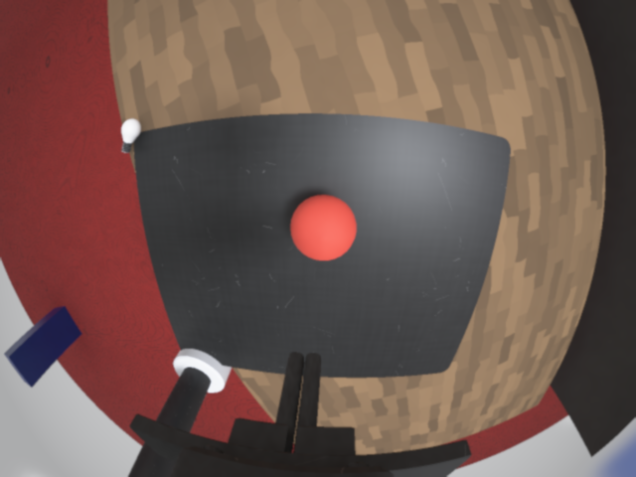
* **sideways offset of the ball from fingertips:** Right 0.1in.
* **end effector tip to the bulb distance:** 10.8in.
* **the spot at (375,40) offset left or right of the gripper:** Right 1.9in.
